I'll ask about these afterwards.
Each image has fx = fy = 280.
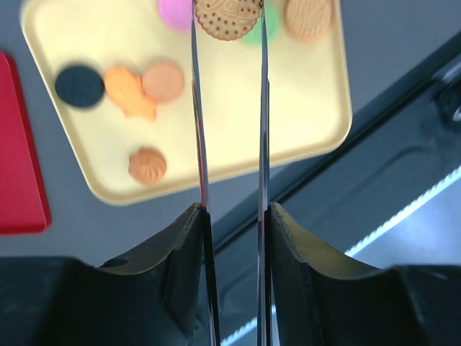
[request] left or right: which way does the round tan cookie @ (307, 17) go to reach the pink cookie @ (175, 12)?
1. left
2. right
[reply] 1
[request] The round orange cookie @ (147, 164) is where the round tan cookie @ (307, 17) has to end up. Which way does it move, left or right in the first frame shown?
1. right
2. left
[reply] 2
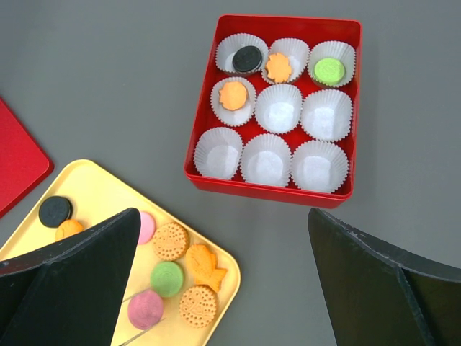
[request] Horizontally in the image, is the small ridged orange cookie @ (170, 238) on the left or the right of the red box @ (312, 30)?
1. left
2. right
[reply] 1
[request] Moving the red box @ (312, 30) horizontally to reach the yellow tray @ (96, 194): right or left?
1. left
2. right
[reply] 1
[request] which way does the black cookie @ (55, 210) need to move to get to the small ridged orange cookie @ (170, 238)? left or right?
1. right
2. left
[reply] 1
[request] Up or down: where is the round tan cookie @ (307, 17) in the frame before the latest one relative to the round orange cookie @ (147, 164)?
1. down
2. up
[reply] 2
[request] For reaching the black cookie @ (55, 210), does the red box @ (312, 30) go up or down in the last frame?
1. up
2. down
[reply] 2
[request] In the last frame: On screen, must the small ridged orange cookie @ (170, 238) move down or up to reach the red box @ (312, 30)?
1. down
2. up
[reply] 2
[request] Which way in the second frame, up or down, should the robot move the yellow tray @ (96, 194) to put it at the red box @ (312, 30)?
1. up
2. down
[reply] 1
